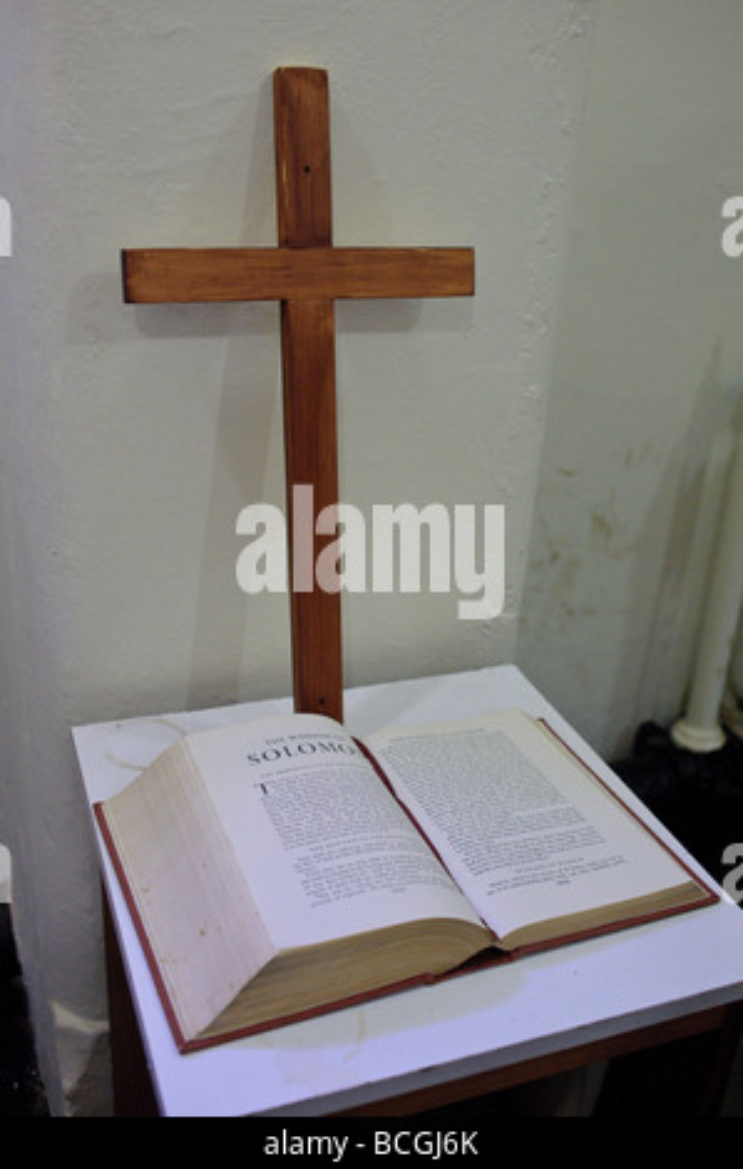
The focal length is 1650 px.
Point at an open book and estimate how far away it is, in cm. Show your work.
Pixel: (369, 861)
Edge pixels: (125, 886), (652, 836)
Size in pixels = √((652 − 125)² + (886 − 836)²) = 529 px
True size ≈ 41.3 cm
Depth = focal length × true size / size in pixels = 1650 × 41.3 / 529 = 128.8 cm
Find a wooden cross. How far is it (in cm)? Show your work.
Pixel: (301, 332)
Edge pixels: (291, 68), (321, 710)
Size in pixels = √((321 − 291)² + (710 − 68)²) = 643 px
True size ≈ 53.4 cm
Depth = focal length × true size / size in pixels = 1650 × 53.4 / 643 = 137.0 cm
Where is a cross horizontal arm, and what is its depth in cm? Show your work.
Pixel: (294, 274)
Edge pixels: (123, 274), (473, 272)
Size in pixels = √((473 − 123)² + (274 − 272)²) = 350 px
True size ≈ 28.9 cm
Depth = focal length × true size / size in pixels = 1650 × 28.9 / 350 = 136.2 cm
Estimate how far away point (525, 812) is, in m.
1.388
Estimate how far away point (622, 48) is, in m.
1.799
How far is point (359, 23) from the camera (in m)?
1.360
